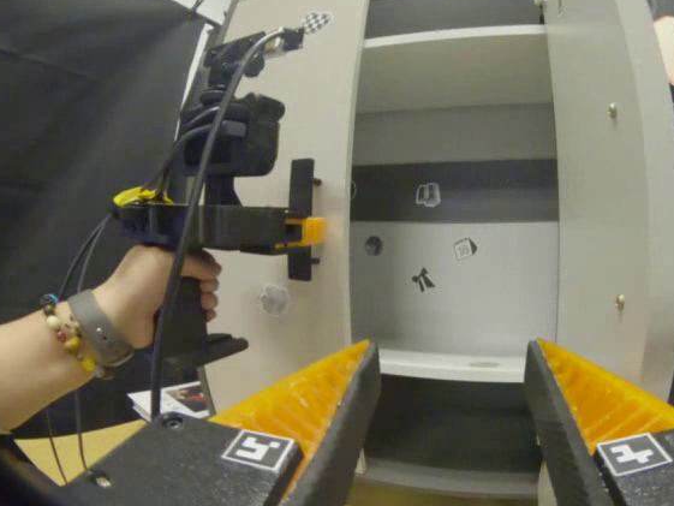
Input: quick q: the spot at (x=564, y=470) farther from cam than the spot at (x=144, y=230)?
Output: No
Input: How far does the spot at (x=542, y=45) lie from the point of view of this shot? Give it in millimeters.
Output: 333 millimetres, roughly.
Input: What's the camera depth reading for the spot at (x=406, y=291)? Give it in millimeters.
Output: Somewhere near 718 millimetres.
